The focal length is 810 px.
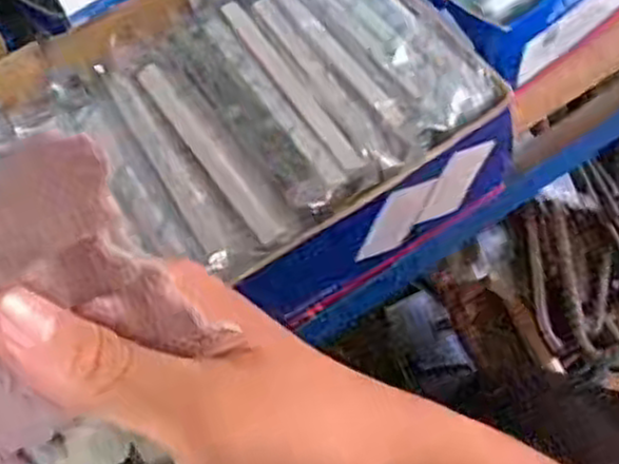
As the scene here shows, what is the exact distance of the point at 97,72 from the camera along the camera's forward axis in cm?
41.0

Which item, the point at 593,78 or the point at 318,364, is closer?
the point at 318,364

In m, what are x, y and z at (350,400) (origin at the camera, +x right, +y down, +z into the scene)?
(0.014, 0.054, 0.263)

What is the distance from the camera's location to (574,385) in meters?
0.887

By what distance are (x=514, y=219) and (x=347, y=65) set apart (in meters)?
0.569

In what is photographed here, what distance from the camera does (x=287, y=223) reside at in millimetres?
356

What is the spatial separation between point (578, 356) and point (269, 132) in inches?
24.45

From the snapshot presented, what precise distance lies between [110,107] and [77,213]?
209mm

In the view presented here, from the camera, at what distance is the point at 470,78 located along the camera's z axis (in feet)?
1.170

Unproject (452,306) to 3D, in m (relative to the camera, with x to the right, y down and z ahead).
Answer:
(0.177, 0.091, 0.981)

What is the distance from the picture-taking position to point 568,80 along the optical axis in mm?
460

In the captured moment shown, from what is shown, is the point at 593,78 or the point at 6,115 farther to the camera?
the point at 593,78

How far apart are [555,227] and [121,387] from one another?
75.9 cm

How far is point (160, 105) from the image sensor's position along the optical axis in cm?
40.2

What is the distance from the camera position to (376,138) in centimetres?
36.2

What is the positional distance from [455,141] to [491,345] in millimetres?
649

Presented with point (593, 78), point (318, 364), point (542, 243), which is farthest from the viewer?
point (542, 243)

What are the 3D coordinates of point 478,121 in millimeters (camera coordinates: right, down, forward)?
(77, -50, 361)

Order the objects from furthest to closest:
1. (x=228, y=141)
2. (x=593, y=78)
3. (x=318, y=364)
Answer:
(x=593, y=78), (x=228, y=141), (x=318, y=364)

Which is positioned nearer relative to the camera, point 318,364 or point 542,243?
point 318,364

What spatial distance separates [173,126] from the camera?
39.6 cm

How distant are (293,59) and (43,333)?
0.214m

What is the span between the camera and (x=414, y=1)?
39.1 centimetres
